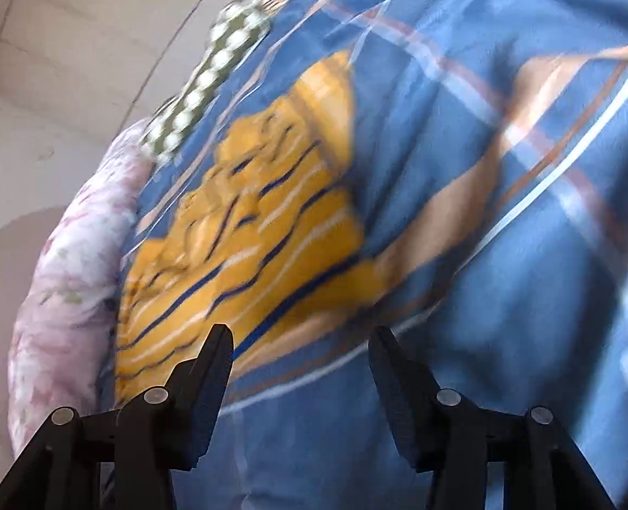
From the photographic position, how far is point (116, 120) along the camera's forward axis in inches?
79.21

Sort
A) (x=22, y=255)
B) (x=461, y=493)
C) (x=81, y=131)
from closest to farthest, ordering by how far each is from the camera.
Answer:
(x=461, y=493) → (x=22, y=255) → (x=81, y=131)

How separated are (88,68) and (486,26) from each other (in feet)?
8.386

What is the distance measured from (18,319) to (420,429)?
2.724ft

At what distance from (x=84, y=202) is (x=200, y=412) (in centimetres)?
96.8

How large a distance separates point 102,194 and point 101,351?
49.6 cm

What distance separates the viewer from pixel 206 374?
0.091 metres

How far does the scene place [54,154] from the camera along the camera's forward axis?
5.795ft

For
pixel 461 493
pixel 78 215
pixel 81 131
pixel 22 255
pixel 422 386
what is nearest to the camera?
pixel 461 493

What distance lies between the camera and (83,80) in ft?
5.616

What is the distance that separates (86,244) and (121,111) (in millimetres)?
1844

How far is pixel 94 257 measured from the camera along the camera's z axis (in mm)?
684

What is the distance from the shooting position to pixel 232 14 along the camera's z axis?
0.518 metres

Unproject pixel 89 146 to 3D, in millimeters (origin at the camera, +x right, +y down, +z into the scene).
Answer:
(-1741, -838, 2045)

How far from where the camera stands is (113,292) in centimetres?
67.9

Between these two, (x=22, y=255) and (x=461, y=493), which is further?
(x=22, y=255)

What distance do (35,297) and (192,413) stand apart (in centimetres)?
77.7

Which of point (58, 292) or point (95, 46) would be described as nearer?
point (58, 292)

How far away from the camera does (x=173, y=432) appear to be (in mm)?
68

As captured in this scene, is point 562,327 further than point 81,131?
No

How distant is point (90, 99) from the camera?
1830 mm

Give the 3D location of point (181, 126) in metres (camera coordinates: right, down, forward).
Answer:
(-0.292, -0.284, 0.654)

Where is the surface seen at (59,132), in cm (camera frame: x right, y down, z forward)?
(-197.3, -94.8, 187.8)
